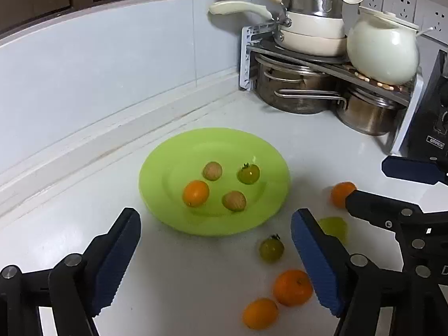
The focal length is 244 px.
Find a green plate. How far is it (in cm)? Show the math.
Pixel: (270, 164)
Edge pixels: (138, 182), (290, 182)
Apparent size = 290 − 138 = 152 px
Real size ≈ 22.1 cm
Depth = focal length × real size ÷ apparent size = 244 × 22.1 ÷ 152 = 35.5 cm
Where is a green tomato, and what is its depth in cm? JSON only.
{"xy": [249, 174], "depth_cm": 34.3}
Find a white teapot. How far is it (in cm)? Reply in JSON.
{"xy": [382, 56], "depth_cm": 32.9}
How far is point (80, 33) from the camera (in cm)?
30.1
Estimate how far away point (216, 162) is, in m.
0.360
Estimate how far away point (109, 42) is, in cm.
34.5
